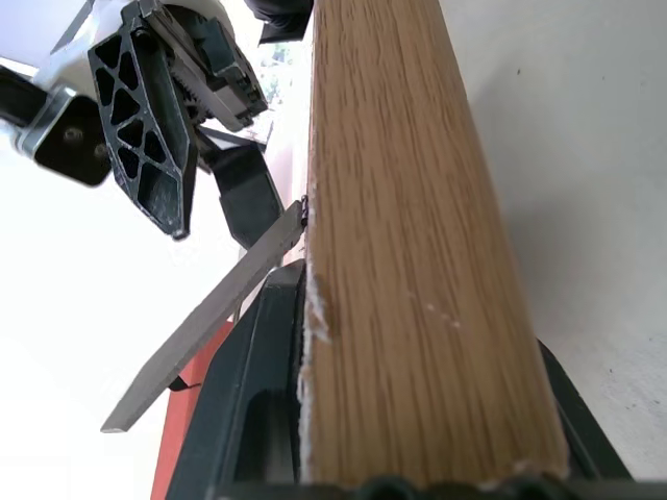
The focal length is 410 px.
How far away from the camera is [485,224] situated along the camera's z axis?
6.7 centimetres

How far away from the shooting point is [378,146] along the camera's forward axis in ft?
0.24

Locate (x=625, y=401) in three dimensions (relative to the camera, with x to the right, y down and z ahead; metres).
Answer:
(0.079, 0.041, 0.109)

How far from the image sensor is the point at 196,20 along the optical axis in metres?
0.15

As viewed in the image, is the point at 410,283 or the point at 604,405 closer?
the point at 410,283

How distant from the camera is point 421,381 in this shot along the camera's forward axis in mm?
56

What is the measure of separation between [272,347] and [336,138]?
3.9 centimetres

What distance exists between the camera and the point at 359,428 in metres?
0.05

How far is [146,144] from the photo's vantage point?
0.374 feet

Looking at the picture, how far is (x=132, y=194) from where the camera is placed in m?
0.12

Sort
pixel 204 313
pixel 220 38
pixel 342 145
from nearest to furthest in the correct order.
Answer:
pixel 342 145
pixel 204 313
pixel 220 38

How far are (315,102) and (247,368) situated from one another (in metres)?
0.05

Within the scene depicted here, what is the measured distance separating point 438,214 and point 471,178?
0.43 inches

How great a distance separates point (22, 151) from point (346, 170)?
15.6 centimetres

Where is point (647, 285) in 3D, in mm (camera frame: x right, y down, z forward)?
(85, 9, 110)

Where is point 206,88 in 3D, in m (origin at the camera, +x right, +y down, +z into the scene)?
(-0.048, -0.062, 0.154)

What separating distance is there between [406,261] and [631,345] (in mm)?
88

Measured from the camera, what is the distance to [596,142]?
0.442 feet

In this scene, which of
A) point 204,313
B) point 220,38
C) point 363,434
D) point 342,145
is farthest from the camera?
point 220,38

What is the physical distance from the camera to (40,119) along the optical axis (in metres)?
0.16

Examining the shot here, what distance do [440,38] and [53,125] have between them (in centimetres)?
15.1

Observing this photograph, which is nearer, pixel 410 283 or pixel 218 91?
pixel 410 283
